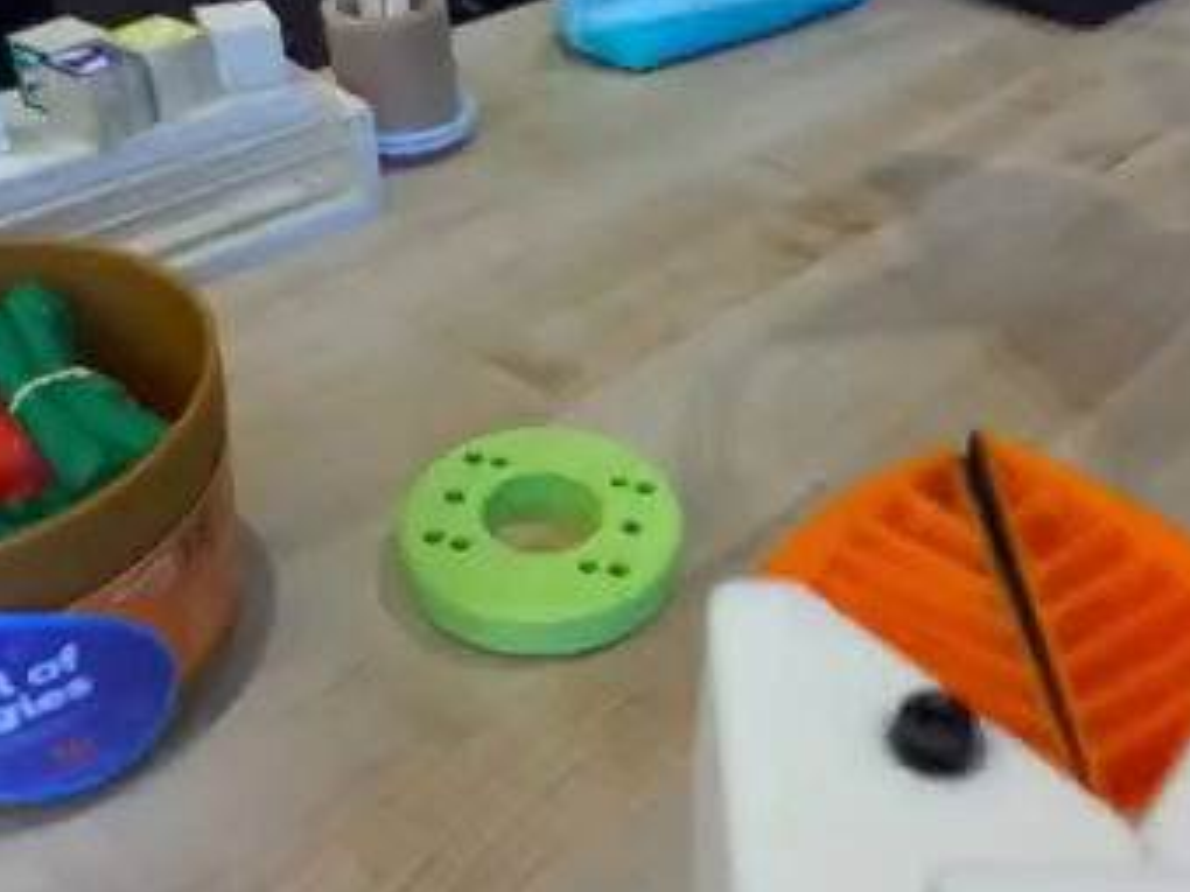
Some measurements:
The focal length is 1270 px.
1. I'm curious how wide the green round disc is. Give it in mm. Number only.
86
